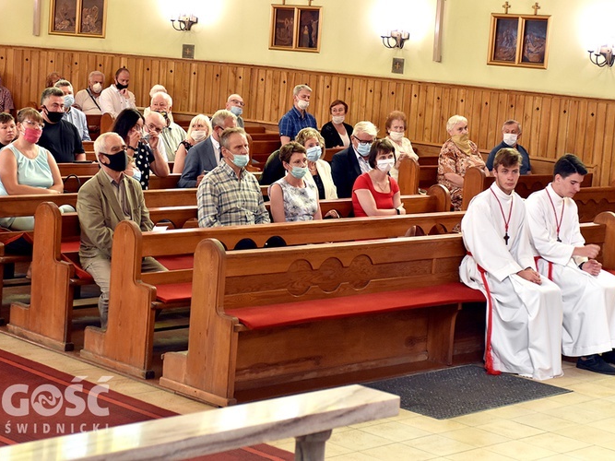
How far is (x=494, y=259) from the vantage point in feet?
22.5

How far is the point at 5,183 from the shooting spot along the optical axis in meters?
7.53

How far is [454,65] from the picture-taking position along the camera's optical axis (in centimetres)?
1266

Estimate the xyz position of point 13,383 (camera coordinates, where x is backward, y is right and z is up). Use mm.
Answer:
(-5699, -1573, -816)

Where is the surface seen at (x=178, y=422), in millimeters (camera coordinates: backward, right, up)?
(-2564, -311, -464)

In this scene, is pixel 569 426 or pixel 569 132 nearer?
pixel 569 426

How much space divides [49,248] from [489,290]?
279 centimetres

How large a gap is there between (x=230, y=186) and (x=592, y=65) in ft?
19.3

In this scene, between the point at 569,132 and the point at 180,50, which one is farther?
the point at 180,50

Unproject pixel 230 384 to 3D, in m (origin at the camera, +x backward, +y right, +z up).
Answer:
(-5.66, -0.41, -0.82)

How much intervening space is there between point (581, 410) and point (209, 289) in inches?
88.2

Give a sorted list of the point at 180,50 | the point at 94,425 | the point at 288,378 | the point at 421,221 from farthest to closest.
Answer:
the point at 180,50 > the point at 421,221 > the point at 288,378 > the point at 94,425

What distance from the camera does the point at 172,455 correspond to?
95.9 inches

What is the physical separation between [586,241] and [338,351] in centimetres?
238

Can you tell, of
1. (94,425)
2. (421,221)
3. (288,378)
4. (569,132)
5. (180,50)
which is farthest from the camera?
(180,50)

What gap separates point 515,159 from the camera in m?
6.88

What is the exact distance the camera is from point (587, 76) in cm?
1144

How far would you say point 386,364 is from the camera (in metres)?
6.74

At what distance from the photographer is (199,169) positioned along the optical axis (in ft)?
28.7

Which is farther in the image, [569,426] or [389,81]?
[389,81]

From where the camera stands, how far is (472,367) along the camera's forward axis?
6855 millimetres

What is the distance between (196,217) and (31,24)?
1012cm

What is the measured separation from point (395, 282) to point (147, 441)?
14.5ft
